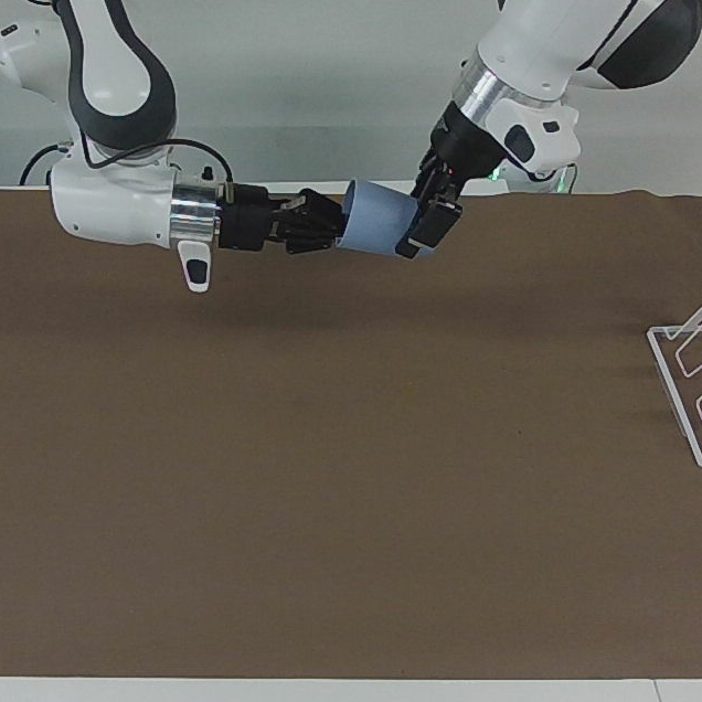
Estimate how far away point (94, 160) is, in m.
0.713
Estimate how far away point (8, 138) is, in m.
1.866
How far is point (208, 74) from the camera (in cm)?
174.1
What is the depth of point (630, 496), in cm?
91.3
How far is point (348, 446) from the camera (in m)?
0.953
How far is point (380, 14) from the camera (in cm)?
162.4
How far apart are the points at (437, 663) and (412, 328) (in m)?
0.482
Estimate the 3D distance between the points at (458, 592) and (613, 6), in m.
0.661
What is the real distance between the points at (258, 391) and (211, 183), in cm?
36.9
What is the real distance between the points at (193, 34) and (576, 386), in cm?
122.9
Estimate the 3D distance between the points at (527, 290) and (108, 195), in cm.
70.2
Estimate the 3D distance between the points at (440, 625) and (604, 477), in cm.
30.8
